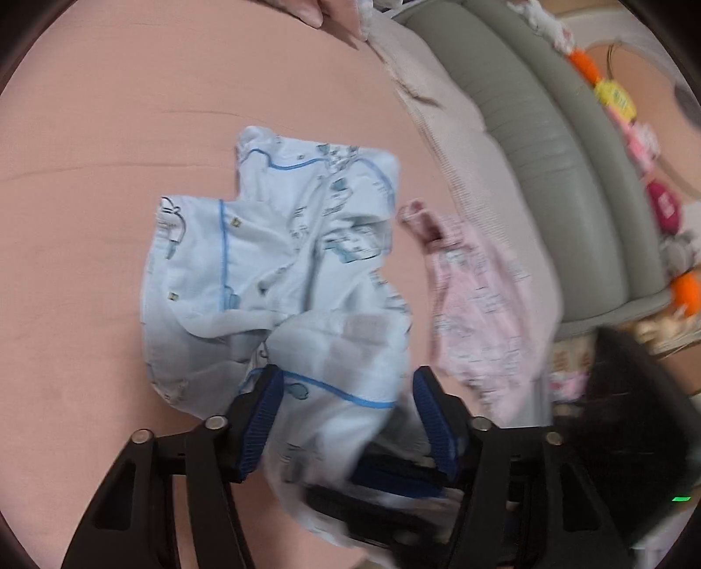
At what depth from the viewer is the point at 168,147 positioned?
0.137m

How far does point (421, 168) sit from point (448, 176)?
111 mm

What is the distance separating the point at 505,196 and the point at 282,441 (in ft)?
2.190

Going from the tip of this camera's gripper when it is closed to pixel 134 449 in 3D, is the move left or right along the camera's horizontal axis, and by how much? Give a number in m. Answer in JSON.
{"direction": "left", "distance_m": 0.065}

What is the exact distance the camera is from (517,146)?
0.619 m

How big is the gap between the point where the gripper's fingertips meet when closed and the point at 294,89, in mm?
278

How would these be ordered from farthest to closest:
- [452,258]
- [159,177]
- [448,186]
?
[448,186] > [452,258] > [159,177]

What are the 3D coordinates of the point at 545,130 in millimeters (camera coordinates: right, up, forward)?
(613, 532, 542)

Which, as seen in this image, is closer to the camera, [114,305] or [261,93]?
[114,305]

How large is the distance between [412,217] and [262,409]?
24.7cm

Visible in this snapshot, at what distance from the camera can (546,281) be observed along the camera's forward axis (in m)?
0.551

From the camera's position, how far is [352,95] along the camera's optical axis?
284mm

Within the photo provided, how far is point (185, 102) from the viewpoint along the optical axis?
0.146 meters

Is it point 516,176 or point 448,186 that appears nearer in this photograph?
point 448,186

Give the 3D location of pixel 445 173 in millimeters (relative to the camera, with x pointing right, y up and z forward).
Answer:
(181, 236, 436)

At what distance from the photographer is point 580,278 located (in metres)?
0.602

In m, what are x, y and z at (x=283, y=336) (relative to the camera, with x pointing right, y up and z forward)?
(-0.028, -0.015, 0.119)

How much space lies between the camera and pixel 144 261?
12.3 centimetres

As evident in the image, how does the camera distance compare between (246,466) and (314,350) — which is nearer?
(246,466)

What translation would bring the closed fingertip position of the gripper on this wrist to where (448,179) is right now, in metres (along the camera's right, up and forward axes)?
(0.185, 0.258, 0.305)

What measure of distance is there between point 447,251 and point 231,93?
275mm

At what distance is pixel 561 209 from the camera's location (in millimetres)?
594

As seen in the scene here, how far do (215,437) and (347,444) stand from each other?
0.051 m

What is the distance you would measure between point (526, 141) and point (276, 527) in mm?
1000

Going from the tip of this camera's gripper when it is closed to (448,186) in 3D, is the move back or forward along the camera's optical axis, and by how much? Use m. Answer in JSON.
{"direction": "forward", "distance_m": 0.297}

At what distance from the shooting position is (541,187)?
61.4 centimetres

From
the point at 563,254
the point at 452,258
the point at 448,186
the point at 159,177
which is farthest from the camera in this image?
the point at 563,254
